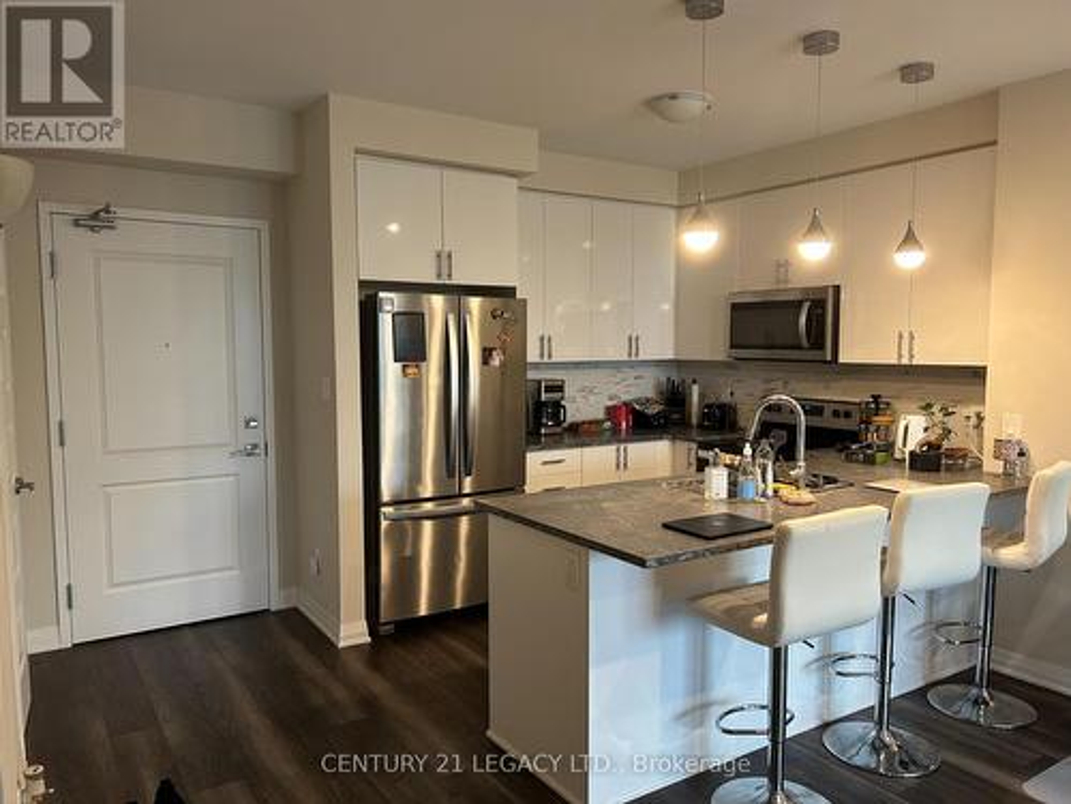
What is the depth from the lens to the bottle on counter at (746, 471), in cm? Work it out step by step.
Edges: (750, 443), (746, 500)
Actual span across the view ≈ 21.3 cm
Span in pixels = √((750 − 746)² + (500 − 443)²) = 57 px
Focal length ≈ 790 px
Depth = focal length × actual span / span in pixels = 790 × 21.3 / 57 = 295.2 cm
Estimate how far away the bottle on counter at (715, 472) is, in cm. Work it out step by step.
Edges: (716, 450), (715, 500)
Actual span across the view ≈ 18.7 cm
Span in pixels = √((716 − 715)² + (500 − 450)²) = 50 px
Depth = focal length × actual span / span in pixels = 790 × 18.7 / 50 = 295.5 cm
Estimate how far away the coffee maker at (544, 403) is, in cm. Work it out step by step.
Edges: (546, 377), (546, 433)
Actual span across the view ≈ 35.2 cm
Span in pixels = 433 − 377 = 56 px
Depth = focal length × actual span / span in pixels = 790 × 35.2 / 56 = 496.6 cm
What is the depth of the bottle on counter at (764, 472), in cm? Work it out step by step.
Edges: (764, 439), (764, 498)
Actual span across the view ≈ 22.3 cm
Span in pixels = 498 − 439 = 59 px
Depth = focal length × actual span / span in pixels = 790 × 22.3 / 59 = 298.6 cm
